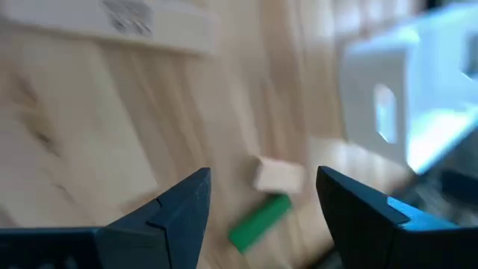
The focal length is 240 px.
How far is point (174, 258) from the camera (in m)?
0.07
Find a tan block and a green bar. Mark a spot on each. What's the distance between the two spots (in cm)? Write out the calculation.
Tan block: pixel (278, 173), depth: about 25.1 cm
Green bar: pixel (259, 219), depth: about 25.4 cm
Offset across the image: about 5.2 cm
Depth offset = 25.4 - 25.1 = 0.3 cm
Distance = sqrt(offset across the image^2 + depth offset^2) = sqrt(5.2^2 + 0.3^2) = 5.2 cm
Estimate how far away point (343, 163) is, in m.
0.33
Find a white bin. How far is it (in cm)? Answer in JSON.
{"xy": [418, 98], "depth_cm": 36.9}
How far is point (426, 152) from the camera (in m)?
0.28
